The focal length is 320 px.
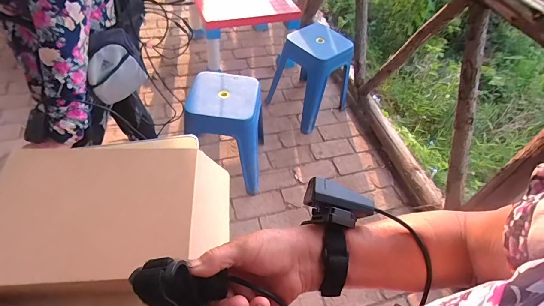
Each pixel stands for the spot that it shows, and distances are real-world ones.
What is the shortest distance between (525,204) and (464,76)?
1.168 meters

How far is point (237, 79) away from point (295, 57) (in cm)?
41.6

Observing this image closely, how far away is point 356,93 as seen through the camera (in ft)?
6.732

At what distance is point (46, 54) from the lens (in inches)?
25.28

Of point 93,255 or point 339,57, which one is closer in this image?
point 93,255

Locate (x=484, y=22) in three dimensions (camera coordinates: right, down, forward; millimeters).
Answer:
(739, -455, 1101)

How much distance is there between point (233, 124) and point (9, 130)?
1.231 meters

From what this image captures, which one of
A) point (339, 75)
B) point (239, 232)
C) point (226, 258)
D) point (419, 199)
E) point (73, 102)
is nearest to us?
point (226, 258)

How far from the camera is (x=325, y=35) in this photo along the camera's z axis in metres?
1.710

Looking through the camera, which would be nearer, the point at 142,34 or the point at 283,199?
the point at 283,199

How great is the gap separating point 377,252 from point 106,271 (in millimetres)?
439

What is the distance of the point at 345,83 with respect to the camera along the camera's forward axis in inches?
79.77

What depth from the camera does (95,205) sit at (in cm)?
58.0

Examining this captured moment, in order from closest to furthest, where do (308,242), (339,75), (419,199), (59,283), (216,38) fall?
(308,242), (59,283), (419,199), (216,38), (339,75)

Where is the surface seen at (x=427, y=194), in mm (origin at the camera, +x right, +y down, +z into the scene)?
(771, 207, 1562)

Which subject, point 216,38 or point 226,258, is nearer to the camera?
point 226,258

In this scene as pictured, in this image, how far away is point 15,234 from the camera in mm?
528

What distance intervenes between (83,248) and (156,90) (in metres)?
1.801

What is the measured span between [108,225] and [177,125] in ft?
4.225

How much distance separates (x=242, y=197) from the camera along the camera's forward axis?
156.9 cm

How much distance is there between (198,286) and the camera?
27.6 centimetres

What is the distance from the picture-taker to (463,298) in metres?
0.268

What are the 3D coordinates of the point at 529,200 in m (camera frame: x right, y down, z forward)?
(0.233, 0.043, 0.286)
